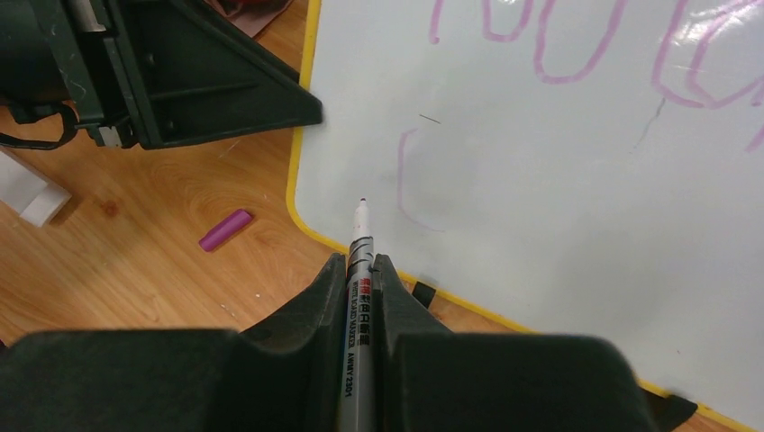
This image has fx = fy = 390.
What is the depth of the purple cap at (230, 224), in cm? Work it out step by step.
Actual size ~ 4.1 cm
Edge pixels: (202, 247), (247, 212)
Apparent size = sqrt((247 - 202)**2 + (247 - 212)**2) = 57 px
Depth = focal length * actual size / apparent size = 390 * 4.1 / 57 = 28.1 cm
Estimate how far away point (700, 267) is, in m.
0.179
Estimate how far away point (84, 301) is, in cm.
28.2
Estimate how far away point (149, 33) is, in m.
0.165
